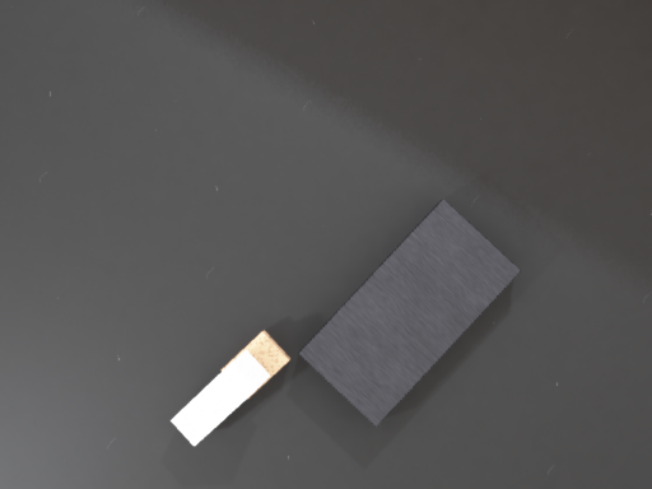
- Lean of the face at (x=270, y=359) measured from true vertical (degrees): 90
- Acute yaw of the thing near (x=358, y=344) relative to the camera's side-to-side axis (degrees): 47
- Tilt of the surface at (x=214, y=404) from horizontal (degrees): 24
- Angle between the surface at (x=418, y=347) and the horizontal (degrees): 0
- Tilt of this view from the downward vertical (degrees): 3
